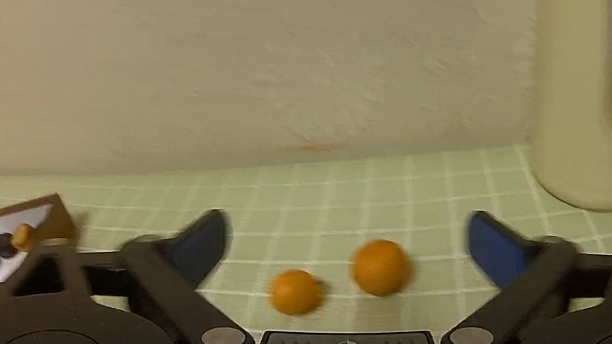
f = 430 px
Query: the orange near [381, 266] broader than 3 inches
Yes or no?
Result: No.
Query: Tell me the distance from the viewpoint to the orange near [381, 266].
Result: The depth is 26.0 centimeters.
